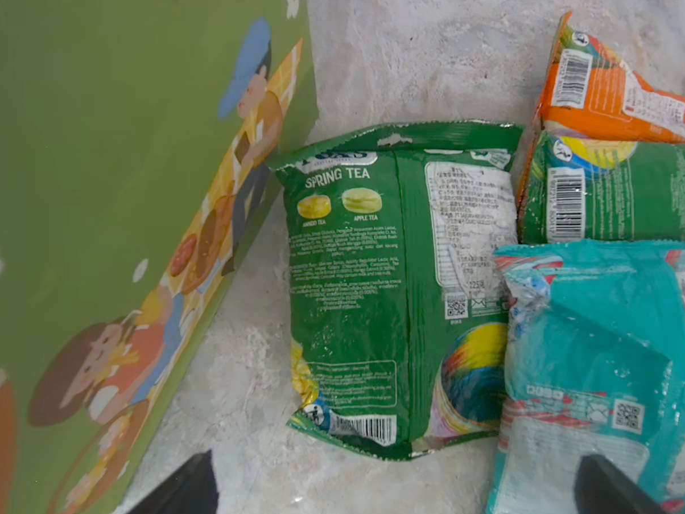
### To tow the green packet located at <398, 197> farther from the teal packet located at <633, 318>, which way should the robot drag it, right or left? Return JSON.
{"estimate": "left"}

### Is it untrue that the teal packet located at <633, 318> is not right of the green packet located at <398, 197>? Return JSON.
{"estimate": "yes"}

